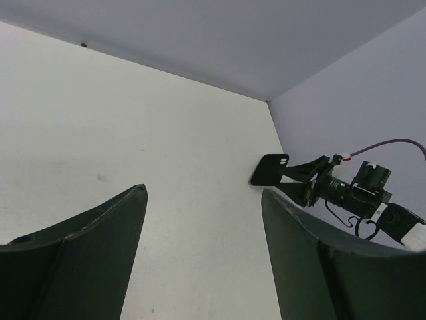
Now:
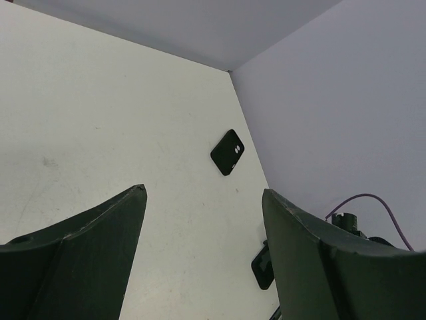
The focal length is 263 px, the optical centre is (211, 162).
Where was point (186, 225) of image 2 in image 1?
[218, 246]
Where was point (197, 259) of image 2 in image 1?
[227, 280]
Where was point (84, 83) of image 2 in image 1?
[135, 111]
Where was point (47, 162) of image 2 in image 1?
[100, 177]
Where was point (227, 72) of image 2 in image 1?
[266, 102]
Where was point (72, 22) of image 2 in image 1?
[130, 60]
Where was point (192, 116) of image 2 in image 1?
[229, 142]
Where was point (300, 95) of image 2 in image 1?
[338, 124]
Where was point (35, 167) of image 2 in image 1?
[90, 181]
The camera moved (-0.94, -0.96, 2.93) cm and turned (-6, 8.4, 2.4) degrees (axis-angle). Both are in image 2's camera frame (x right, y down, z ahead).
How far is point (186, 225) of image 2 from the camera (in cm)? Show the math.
Match in image 1: (218, 246)
Lens distortion: small
Without the rotation = (218, 246) rotated by (6, -8.4, -2.4) degrees = (182, 217)
Shift in y = 217 - 225 = -8 px, too small to triangulate
Depth ≈ 51.8 cm
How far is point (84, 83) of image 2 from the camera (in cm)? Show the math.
Match in image 1: (135, 111)
Lens distortion: small
Without the rotation = (135, 111) rotated by (6, -8.4, -2.4) degrees = (85, 82)
Shift in x = 85 - 84 = 1 px, too small to triangulate
Depth ≈ 44.6 cm
